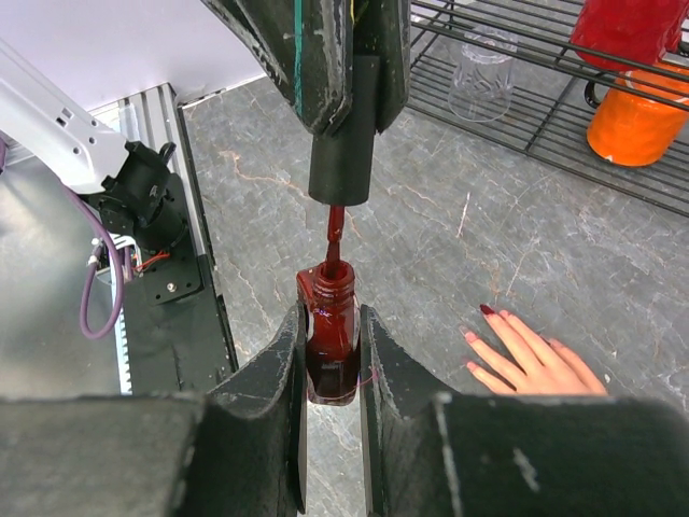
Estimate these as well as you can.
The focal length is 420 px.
The spot at pixel (464,152) and the spot at pixel (200,60) differ in depth, and the closer of them is the spot at pixel (464,152).
Measured in 3D, the distance from the spot at pixel (194,219) to the spot at pixel (200,60) is 312 millimetres.
Straight-line distance, the spot at pixel (579,155) to the spot at pixel (68,329): 680 millimetres.
Ranking the spot at pixel (194,219) and the spot at pixel (20,105) by depth, the farther comes out as the spot at pixel (194,219).
Straight-line distance, the spot at pixel (20,105) to the spot at pixel (120,127): 356 millimetres.
Relative to the camera, the spot at pixel (68,329) sits at a depth of 521 millimetres.
